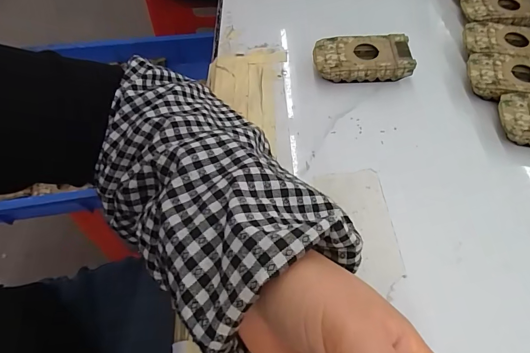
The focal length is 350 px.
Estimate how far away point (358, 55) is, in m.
0.344
